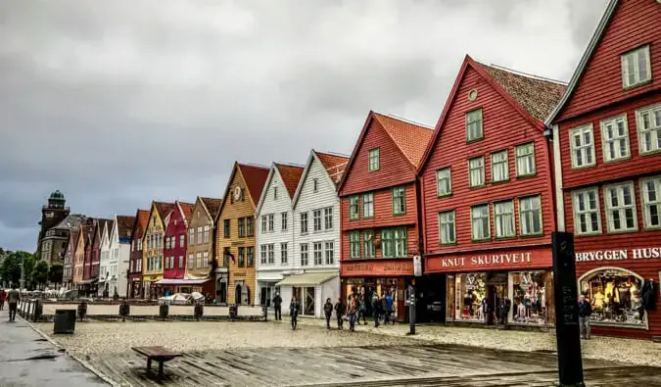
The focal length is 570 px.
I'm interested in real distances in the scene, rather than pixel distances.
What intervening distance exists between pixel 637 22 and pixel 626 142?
498 centimetres

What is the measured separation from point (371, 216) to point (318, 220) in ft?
22.3

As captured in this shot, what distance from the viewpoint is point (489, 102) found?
99.7 ft

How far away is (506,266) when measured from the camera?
1113 inches

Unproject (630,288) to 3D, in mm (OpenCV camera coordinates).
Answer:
(12055, 3821, 22938)

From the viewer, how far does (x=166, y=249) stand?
69375mm

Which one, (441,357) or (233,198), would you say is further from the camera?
(233,198)

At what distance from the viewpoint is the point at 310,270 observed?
1716 inches

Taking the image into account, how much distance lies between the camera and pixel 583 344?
68.2 ft

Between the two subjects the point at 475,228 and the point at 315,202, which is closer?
the point at 475,228

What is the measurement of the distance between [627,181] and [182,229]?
51475 mm

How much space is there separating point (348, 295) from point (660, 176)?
22.4 m

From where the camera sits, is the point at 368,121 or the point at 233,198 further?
the point at 233,198

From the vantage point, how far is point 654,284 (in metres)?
21.8

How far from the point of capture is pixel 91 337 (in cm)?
2238

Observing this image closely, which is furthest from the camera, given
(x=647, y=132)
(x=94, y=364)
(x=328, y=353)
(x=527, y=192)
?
(x=527, y=192)

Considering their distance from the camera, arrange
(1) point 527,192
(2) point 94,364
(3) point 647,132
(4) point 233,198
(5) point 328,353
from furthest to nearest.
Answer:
(4) point 233,198 > (1) point 527,192 > (3) point 647,132 > (5) point 328,353 > (2) point 94,364

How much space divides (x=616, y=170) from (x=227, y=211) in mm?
39169

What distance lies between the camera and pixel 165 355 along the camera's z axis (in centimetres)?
1286

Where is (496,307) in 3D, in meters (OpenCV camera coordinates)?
(8.52, 5.82, 29.19)

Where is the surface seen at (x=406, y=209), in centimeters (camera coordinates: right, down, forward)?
(471, 97, 3516)

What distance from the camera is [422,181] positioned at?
34469 mm

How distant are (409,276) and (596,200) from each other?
12783mm
